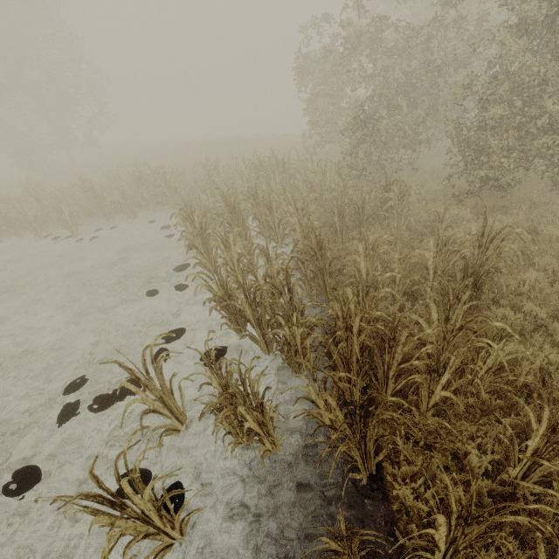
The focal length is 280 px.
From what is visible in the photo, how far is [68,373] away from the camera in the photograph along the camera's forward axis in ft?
19.5

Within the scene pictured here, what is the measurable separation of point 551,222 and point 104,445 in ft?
33.3

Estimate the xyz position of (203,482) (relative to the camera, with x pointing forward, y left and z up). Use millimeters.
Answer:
(3795, 1038, -2757)

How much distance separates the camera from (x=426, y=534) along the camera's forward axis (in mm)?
2879

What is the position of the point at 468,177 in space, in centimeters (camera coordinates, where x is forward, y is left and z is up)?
(779, -527, 284)

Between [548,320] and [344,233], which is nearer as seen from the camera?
[548,320]

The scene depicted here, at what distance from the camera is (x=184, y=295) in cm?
756

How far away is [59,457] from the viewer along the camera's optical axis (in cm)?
449

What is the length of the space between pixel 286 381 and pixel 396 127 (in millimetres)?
9506

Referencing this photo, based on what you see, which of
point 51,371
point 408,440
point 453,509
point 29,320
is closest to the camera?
point 453,509

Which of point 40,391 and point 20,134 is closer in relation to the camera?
point 40,391

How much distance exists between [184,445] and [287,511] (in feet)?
6.06

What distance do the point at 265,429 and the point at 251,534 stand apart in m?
1.19

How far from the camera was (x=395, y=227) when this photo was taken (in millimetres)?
7441

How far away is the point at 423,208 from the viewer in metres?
8.19

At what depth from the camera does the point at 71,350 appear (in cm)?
650

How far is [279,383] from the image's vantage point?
474 centimetres

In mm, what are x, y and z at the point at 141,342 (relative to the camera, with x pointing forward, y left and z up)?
(6340, 3120, -1436)

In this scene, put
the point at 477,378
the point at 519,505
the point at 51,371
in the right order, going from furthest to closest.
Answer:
the point at 51,371
the point at 477,378
the point at 519,505

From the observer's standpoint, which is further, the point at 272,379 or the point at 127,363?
the point at 127,363

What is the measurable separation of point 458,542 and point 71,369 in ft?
23.0

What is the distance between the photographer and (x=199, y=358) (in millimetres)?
5668

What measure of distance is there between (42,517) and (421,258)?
762 cm
